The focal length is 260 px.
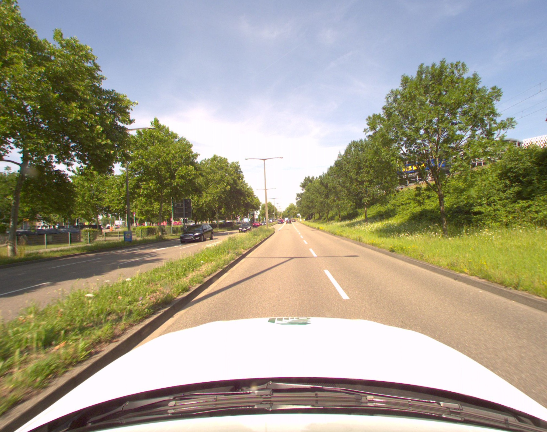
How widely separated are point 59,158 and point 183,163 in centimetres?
1320

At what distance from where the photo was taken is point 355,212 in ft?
148

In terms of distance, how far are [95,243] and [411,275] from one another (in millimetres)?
24921

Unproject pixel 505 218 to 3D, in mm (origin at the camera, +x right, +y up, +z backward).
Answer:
(11817, -156, -12701)

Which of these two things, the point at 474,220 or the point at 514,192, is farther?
the point at 474,220

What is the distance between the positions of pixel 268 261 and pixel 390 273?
14.6 ft

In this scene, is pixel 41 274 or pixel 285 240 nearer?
pixel 41 274

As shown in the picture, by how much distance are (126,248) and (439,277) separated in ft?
70.6

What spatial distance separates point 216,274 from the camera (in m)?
7.07

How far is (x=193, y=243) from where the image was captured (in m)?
21.4

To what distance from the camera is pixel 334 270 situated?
7695mm

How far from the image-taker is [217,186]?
50.2 meters

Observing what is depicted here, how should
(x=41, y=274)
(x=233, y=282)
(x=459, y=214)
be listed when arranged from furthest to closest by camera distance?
(x=459, y=214)
(x=41, y=274)
(x=233, y=282)

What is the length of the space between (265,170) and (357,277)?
102ft

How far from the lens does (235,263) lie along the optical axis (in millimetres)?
9356

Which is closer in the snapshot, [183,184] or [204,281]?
[204,281]

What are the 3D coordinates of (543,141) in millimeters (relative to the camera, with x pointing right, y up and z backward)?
(17432, 4723, -16054)

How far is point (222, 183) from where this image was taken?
5007 cm

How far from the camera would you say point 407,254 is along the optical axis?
947 cm

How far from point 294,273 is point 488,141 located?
1007 centimetres

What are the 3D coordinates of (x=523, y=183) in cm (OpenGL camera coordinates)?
(1438, 181, -1430)

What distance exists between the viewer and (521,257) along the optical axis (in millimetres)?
6016

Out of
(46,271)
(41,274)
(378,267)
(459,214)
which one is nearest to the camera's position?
(378,267)
